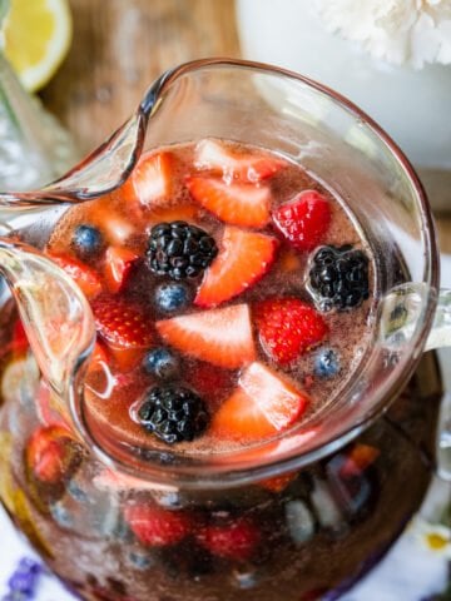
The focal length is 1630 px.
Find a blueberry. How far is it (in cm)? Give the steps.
Location: (160, 363)
Edges: (144, 357), (178, 371)
Size in pixels = sqrt((178 - 144)**2 + (371 - 357)**2) = 37 px
Real size ~ 1.2 cm
Distance from the camera = focal length * real size / size in pixels = 1630 * 1.2 / 37 = 52.9 cm
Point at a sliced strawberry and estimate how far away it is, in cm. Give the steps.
Location: (213, 336)
Edges: (157, 328), (252, 339)
Size in pixels = sqrt((252 - 157)**2 + (339 - 328)**2) = 96 px
Real size ~ 3.3 cm
Distance from the camera = focal length * real size / size in pixels = 1630 * 3.3 / 96 = 56.0 cm
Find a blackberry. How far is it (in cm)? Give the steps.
Location: (179, 249)
Edges: (148, 248), (217, 252)
Size in pixels = sqrt((217 - 148)**2 + (252 - 248)**2) = 69 px
Real size ~ 2.4 cm
Distance from the camera = focal length * real size / size in pixels = 1630 * 2.4 / 69 = 56.7 cm
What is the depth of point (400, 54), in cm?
60.9
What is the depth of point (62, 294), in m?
0.529
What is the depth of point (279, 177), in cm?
59.8
